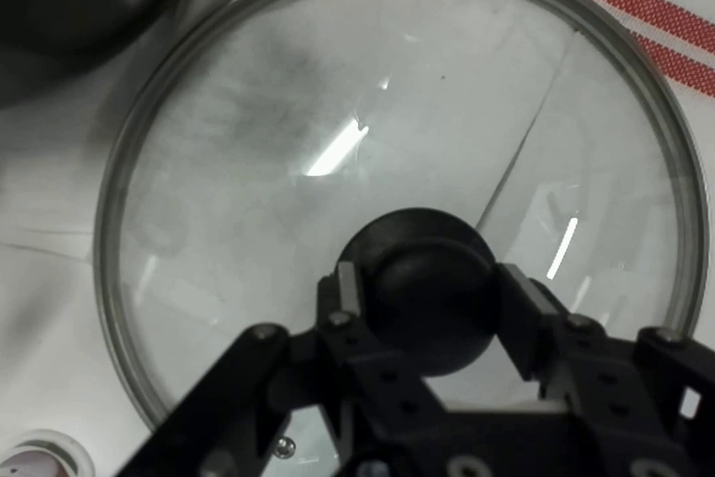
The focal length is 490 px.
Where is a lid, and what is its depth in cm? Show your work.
Location: (330, 113)
Opposite edges: (97, 230), (685, 127)
Size in pixels = √((685 − 97)² + (230 − 127)²) = 597 px
True size ≈ 24.3 cm
Distance from the camera = focal length × true size ÷ size in pixels = 490 × 24.3 ÷ 597 = 19.9 cm
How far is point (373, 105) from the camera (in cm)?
19.9
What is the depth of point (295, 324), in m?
0.218
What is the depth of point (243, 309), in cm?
21.7
